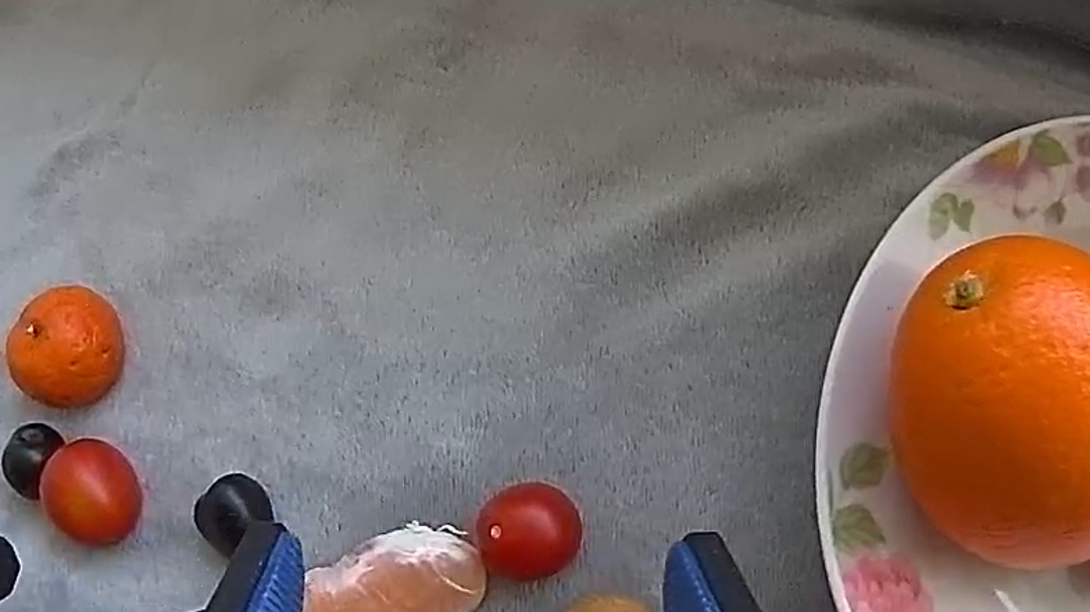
Of the smaller cherry tomato at [526, 534] and the big orange at [1036, 378], the larger object in real life is the big orange.
To place the big orange at [1036, 378] at the smaller cherry tomato at [526, 534], the robot would have to move it horizontally to the left in the image.
The answer for where the big orange at [1036, 378] is vertically in the image relative to the smaller cherry tomato at [526, 534] is up.
the depth move for the big orange at [1036, 378] to reach the smaller cherry tomato at [526, 534], relative to the camera, is farther
